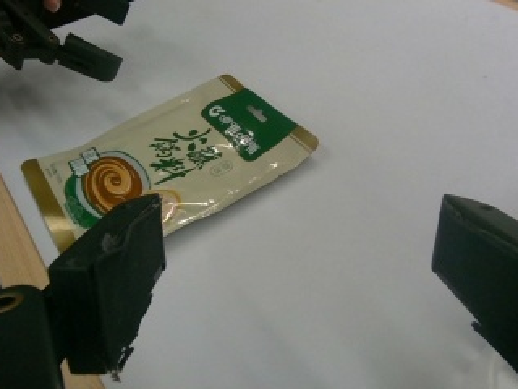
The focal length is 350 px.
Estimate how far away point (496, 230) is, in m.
0.074
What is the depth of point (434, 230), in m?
0.228
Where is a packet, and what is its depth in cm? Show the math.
Position in the image: (201, 149)
Edges: (45, 220), (284, 115)
Apparent size = √((284 − 45)² + (220 − 115)²) = 261 px
Actual size ≈ 18.3 cm
Depth = focal length × actual size ÷ apparent size = 350 × 18.3 ÷ 261 = 24.5 cm
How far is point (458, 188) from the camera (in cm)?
24.6
